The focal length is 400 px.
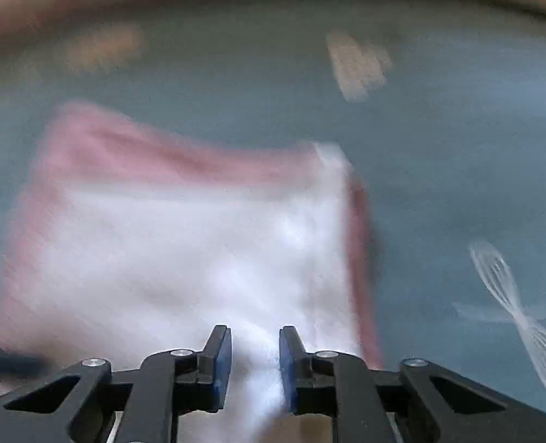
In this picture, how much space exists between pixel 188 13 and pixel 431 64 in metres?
0.41

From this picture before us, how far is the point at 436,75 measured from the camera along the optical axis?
0.40 m

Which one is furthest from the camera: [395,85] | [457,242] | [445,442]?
[395,85]

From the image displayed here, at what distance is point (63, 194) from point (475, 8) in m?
0.64

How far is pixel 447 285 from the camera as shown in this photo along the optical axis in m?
0.24

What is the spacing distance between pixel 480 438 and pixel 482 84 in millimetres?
421

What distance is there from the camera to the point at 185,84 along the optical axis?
435mm

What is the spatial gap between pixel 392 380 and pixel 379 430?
26 mm

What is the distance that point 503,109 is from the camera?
0.35m

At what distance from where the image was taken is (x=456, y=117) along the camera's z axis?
345 mm

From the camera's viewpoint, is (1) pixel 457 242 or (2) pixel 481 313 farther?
(1) pixel 457 242

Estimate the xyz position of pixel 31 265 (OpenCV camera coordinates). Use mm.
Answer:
(-157, 27, 230)

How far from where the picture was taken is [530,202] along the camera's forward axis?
271 mm

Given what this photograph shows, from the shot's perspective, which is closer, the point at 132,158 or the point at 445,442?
the point at 445,442

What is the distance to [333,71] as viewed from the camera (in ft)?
1.36

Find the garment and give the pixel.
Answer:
(183,251)

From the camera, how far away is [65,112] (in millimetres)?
440

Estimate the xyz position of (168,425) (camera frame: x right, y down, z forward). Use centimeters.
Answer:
(-1.8, 3.5, 6.1)
